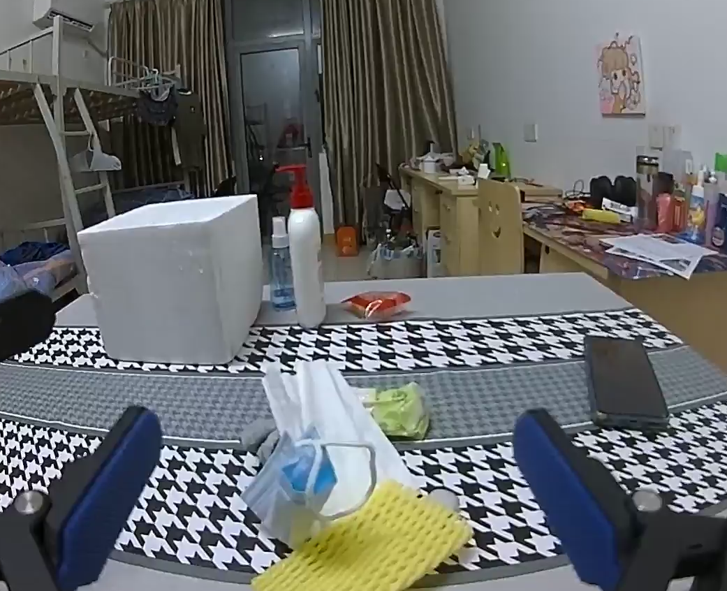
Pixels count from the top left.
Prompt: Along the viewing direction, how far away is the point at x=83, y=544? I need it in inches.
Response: around 2.3 inches

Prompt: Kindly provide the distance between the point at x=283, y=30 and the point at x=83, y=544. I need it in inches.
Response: around 172.6 inches

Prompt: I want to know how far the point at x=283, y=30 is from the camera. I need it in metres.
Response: around 3.515 metres

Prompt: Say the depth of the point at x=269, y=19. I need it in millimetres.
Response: around 3463 millimetres

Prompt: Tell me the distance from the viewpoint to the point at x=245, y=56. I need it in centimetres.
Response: around 357.9 centimetres

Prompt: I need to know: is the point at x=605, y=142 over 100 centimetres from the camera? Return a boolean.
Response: true

